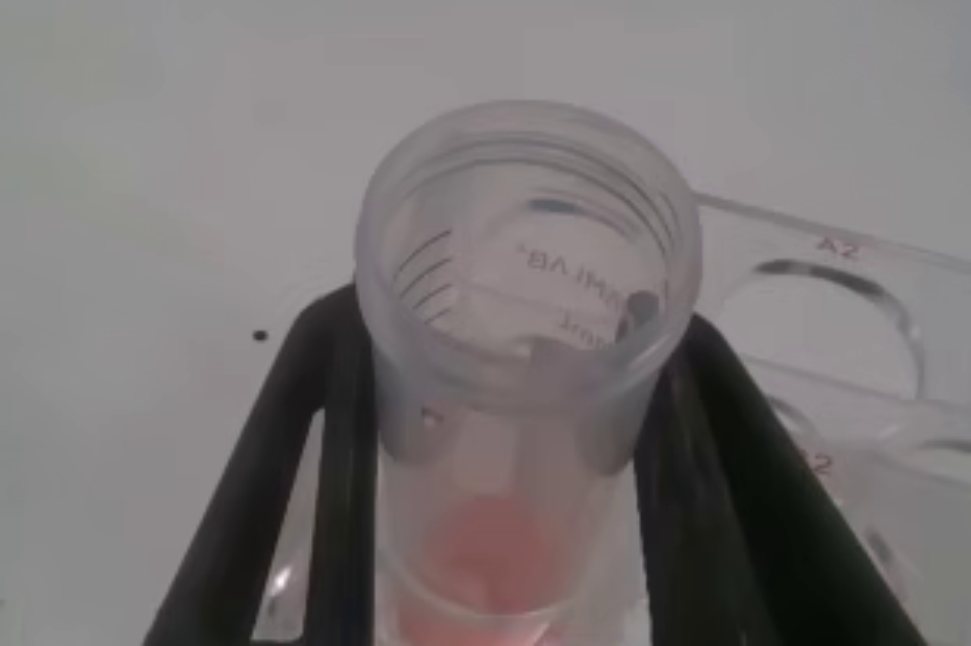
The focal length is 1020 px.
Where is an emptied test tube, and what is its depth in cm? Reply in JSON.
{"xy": [532, 226], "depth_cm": 12.5}
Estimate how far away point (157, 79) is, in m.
0.249
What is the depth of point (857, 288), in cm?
22.4
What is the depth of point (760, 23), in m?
0.260
